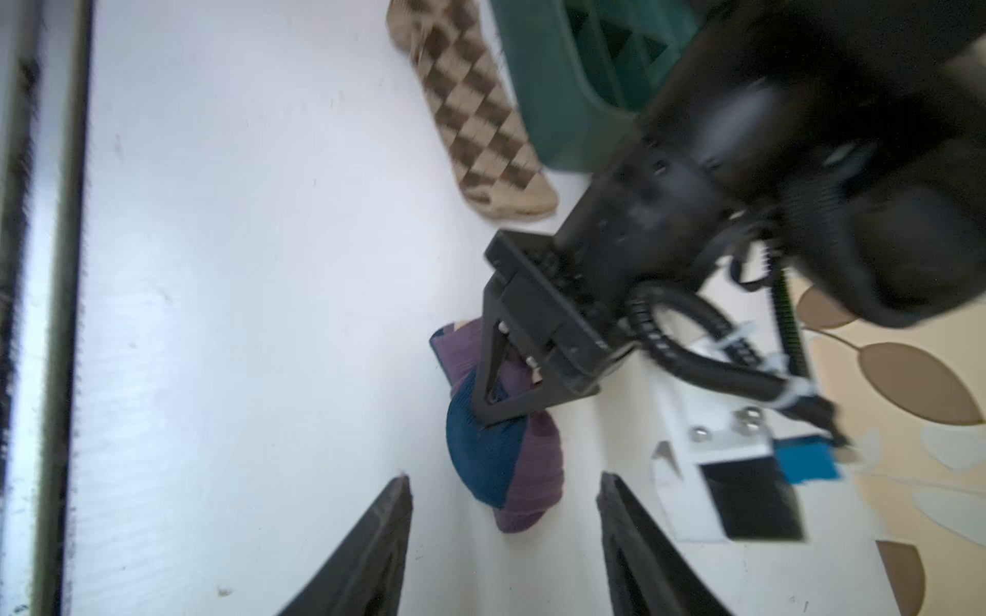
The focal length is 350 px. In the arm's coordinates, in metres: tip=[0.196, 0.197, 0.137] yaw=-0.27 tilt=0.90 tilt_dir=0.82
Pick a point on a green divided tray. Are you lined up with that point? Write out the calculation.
Green divided tray: pixel (593, 54)
Spot straight below the gripper: (389, 453)
Gap right in the picture ≈ 0.136 m
Gap up in the picture ≈ 0.307 m
Picture right, in the arm's axes = (cos(yaw), sin(yaw)) = (cos(-0.27), sin(-0.27)) = (0.964, -0.267)
Picture up, in the arm's axes = (-sin(yaw), cos(yaw)) = (0.267, 0.964)
Move = gap right · picture right + gap up · picture up = 0.136 · (0.964, -0.267) + 0.307 · (0.267, 0.964) = (0.213, 0.260) m
Target = tip + move = (0.196, 0.197) + (0.213, 0.260) = (0.409, 0.457) m
Length of the move = √(0.213² + 0.260²) = 0.336 m
Lined up (within 0.02 m)? 0.336 ≥ 0.02, so no
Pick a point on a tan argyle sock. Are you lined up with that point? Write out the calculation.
Tan argyle sock: pixel (433, 29)
Spot straight below the gripper: (389, 453)
Gap right in the picture ≈ 0.003 m
Gap up in the picture ≈ 0.300 m
Picture right, in the arm's axes = (cos(yaw), sin(yaw)) = (cos(-0.27), sin(-0.27)) = (0.964, -0.267)
Picture up, in the arm's axes = (-sin(yaw), cos(yaw)) = (0.267, 0.964)
Move = gap right · picture right + gap up · picture up = 0.003 · (0.964, -0.267) + 0.300 · (0.267, 0.964) = (0.083, 0.288) m
Target = tip + move = (0.196, 0.197) + (0.083, 0.288) = (0.279, 0.485) m
Length of the move = √(0.083² + 0.288²) = 0.300 m
Lined up (within 0.02 m)? 0.300 ≥ 0.02, so no
